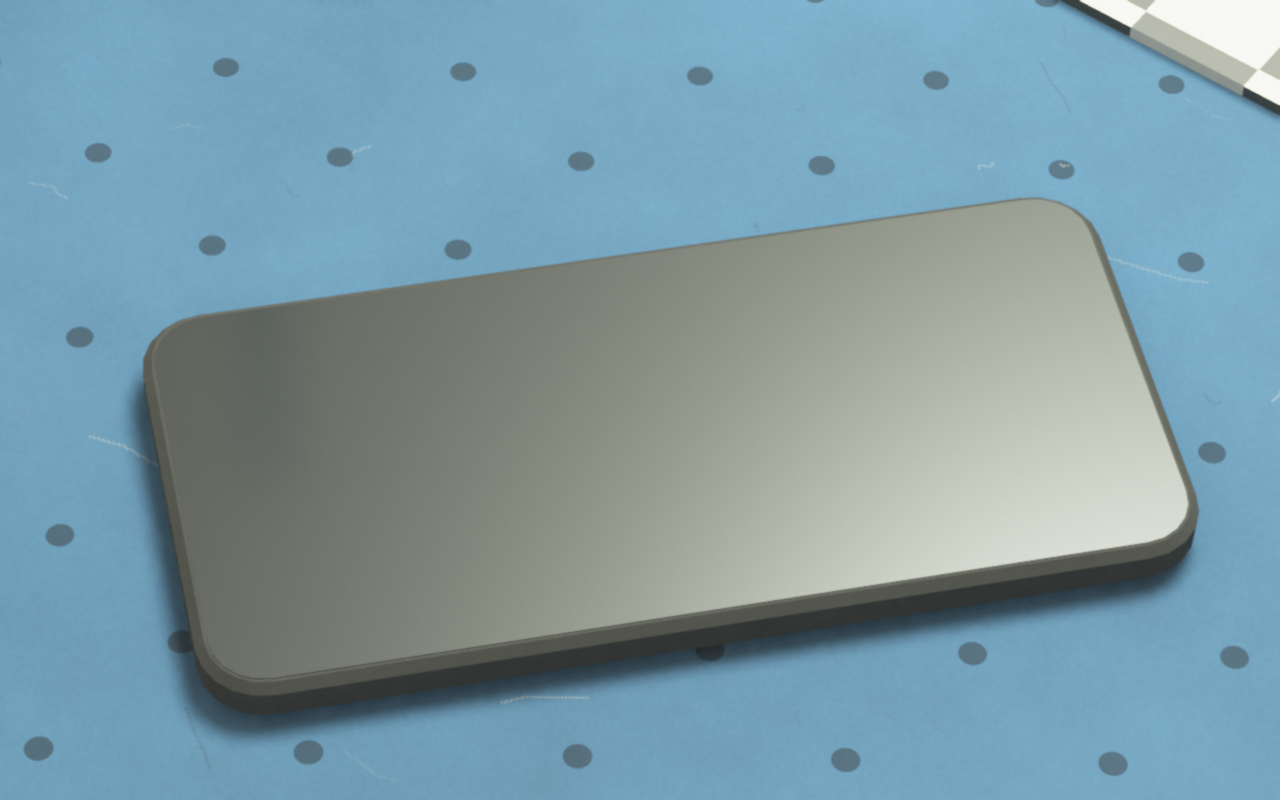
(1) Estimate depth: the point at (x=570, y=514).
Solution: 70.1 cm
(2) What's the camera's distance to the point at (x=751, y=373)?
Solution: 72.1 cm
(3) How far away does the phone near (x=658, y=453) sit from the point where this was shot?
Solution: 70.9 cm
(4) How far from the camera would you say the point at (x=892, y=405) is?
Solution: 71.7 cm
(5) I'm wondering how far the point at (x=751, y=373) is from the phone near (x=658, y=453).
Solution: 2.3 cm
